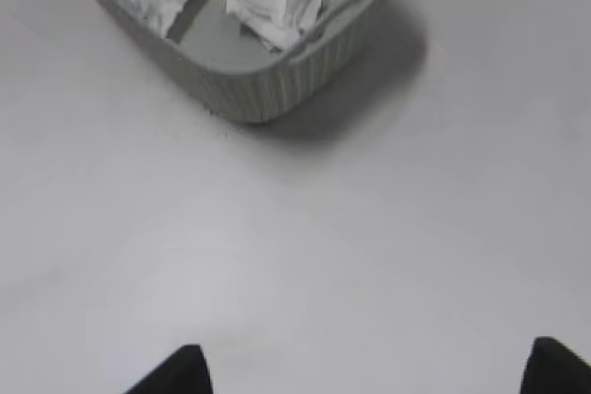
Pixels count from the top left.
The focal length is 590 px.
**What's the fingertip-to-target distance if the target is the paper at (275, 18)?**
12.9 inches

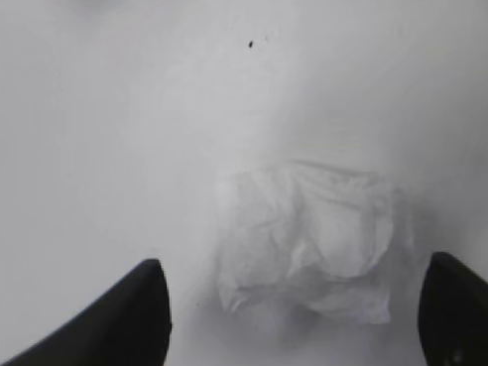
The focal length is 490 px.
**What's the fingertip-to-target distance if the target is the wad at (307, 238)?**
1.2 inches

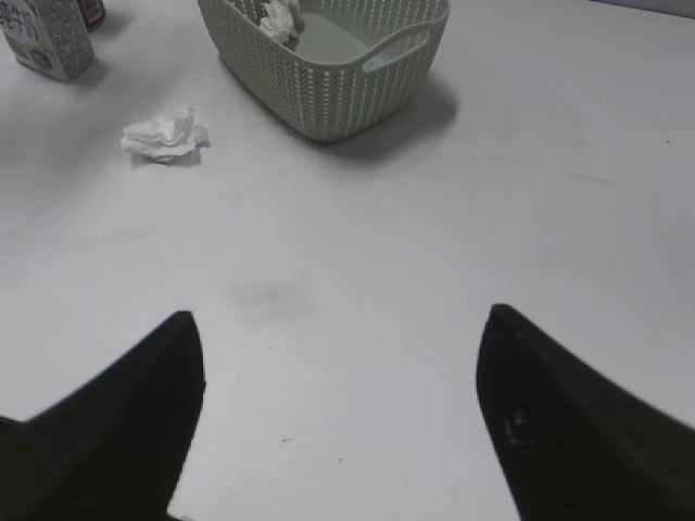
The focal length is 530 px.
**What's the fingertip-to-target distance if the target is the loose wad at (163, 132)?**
14.1 inches

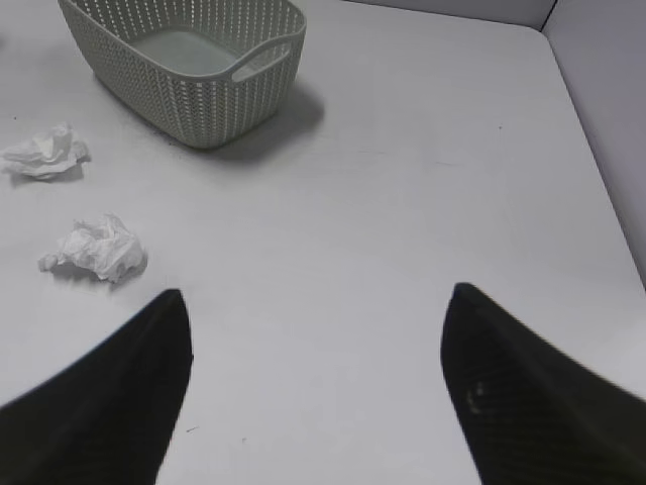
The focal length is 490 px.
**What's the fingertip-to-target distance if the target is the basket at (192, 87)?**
11.7 inches

